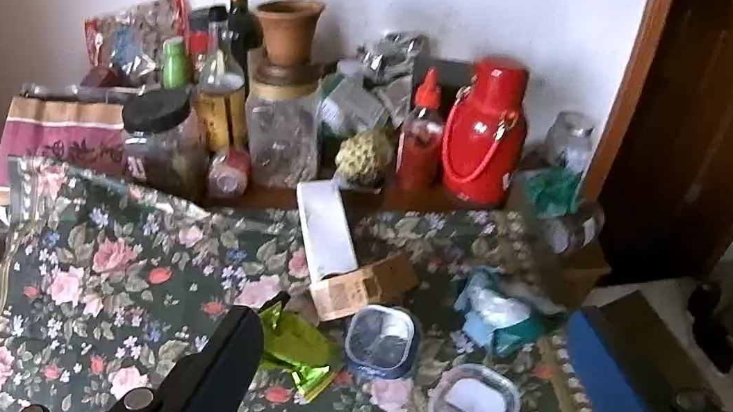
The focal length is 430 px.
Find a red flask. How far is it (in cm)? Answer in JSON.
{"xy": [485, 130], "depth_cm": 50.5}
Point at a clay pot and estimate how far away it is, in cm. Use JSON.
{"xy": [288, 20], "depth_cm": 43.9}
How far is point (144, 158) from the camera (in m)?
0.438
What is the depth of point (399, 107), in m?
0.692
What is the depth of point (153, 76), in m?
0.656
